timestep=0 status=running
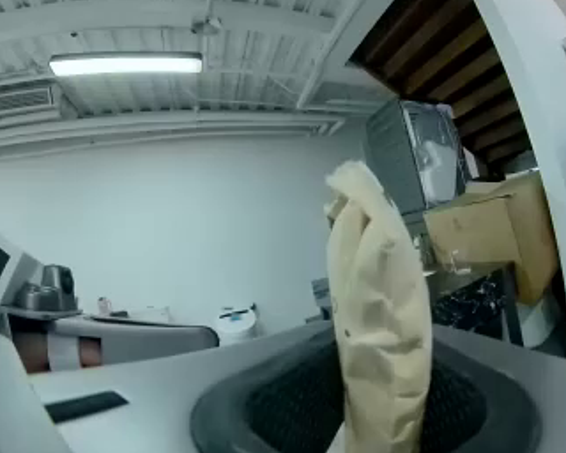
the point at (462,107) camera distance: 2.09 m
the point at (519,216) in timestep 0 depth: 0.73 m
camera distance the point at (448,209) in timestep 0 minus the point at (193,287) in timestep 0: -1.99 m
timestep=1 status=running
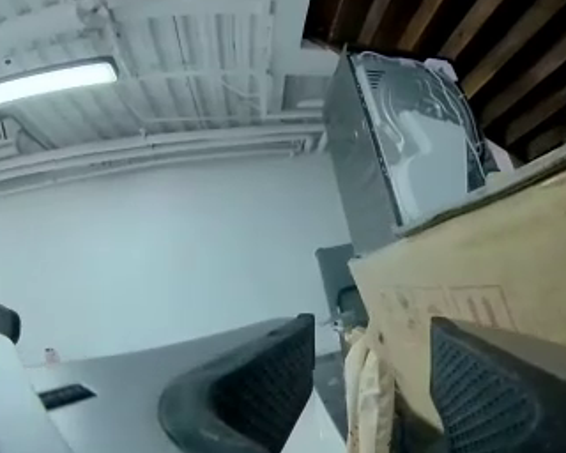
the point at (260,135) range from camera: 2.52 m
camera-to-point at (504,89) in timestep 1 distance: 1.29 m
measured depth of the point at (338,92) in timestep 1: 1.10 m
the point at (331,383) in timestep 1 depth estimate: 0.61 m
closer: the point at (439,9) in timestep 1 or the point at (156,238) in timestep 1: the point at (439,9) in timestep 1
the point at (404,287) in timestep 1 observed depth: 0.25 m
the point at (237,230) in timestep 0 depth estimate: 3.20 m
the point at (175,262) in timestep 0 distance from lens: 3.03 m
